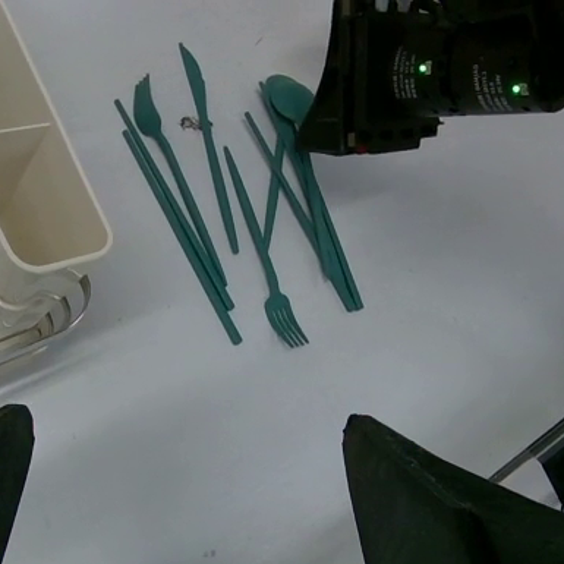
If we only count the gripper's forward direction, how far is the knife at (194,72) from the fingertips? 41 centimetres
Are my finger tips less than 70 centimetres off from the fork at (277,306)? yes
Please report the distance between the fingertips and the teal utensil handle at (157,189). 33 centimetres
